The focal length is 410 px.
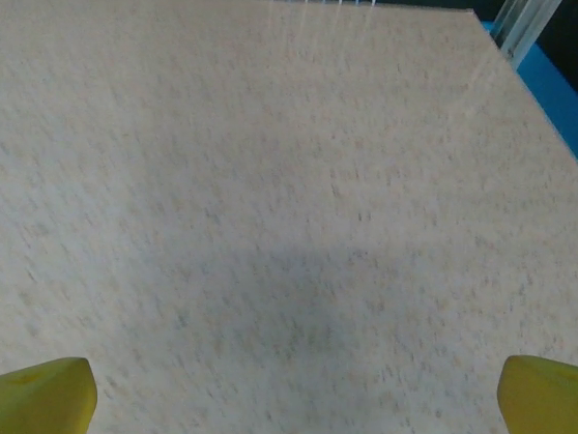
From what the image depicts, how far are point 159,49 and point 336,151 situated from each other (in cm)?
18.0

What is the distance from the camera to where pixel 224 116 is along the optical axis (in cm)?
30.8

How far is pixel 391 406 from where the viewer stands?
19.9cm

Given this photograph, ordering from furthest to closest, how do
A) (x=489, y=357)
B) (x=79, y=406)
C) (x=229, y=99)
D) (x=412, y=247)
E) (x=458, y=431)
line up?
(x=229, y=99) → (x=412, y=247) → (x=489, y=357) → (x=458, y=431) → (x=79, y=406)

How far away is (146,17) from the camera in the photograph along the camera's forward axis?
14.73 inches

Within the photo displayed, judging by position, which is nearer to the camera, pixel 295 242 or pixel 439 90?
pixel 295 242

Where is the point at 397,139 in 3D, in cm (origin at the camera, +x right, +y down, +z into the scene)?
(8.4, -6.1, 31.8)

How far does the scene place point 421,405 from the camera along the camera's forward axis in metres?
0.201

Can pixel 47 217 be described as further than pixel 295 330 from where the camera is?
Yes

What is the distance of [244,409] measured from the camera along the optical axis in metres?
0.190

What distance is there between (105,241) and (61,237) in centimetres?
2.4

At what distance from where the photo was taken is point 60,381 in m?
0.082

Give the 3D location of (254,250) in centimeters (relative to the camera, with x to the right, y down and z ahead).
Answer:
(-2.1, 2.0, 24.3)

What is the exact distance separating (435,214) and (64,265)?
0.762 feet

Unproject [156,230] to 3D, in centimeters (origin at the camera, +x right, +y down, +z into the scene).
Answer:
(-7.9, 0.8, 24.2)

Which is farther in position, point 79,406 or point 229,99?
point 229,99

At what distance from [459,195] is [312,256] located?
0.124 meters

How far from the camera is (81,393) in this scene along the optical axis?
90mm

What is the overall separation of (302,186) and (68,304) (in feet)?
0.512

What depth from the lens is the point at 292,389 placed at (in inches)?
7.79

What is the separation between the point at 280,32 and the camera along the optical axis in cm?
38.7

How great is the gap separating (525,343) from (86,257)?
0.834ft

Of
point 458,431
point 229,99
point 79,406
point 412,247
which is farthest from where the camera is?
point 229,99
